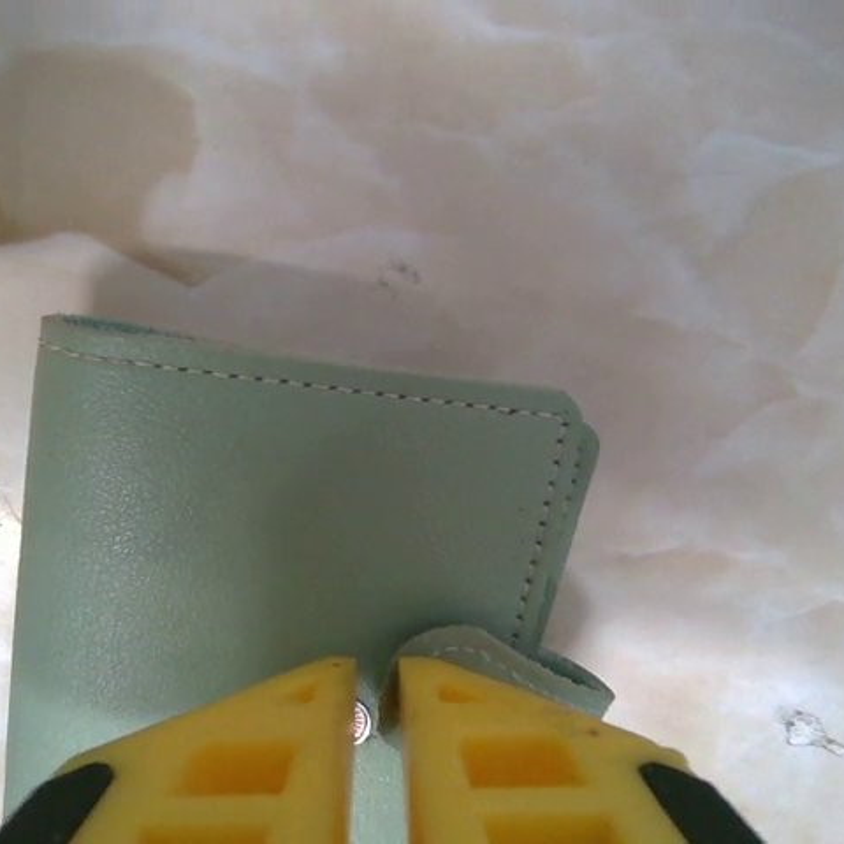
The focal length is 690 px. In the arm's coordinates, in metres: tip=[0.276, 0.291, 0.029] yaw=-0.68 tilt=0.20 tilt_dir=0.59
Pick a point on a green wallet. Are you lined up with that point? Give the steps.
Green wallet: at (243, 517)
Where the gripper would land: (377, 671)
Offset right in the image ~ -0.018 m
Offset up in the image ~ 0.024 m
Image right, in the arm's axes = (cos(yaw), sin(yaw)) = (cos(-0.68), sin(-0.68)) = (0.778, -0.629)
Image up, in the arm's axes = (-sin(yaw), cos(yaw)) = (0.629, 0.778)
Move = offset right * image right + offset up * image up = -0.018 * (0.778, -0.629) + 0.024 * (0.629, 0.778) = (0.001, 0.030) m
Target = tip + move = (0.276, 0.291) + (0.001, 0.030) = (0.277, 0.321) m
Length of the move = sqrt(0.001**2 + 0.030**2) = 0.030 m
Lined up (within 0.02 m)? 0.030 >= 0.02, so no
